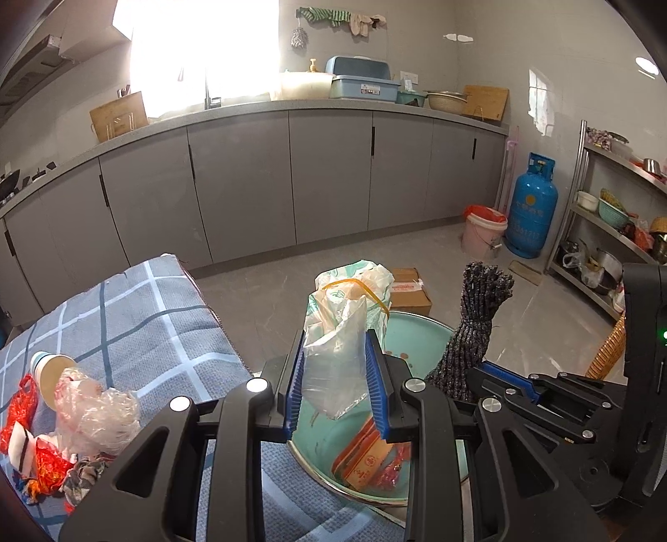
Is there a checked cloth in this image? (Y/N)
Y
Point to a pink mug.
I can't answer that: there isn't a pink mug in the photo.
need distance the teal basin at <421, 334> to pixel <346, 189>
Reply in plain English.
It comes to 1.042 metres.
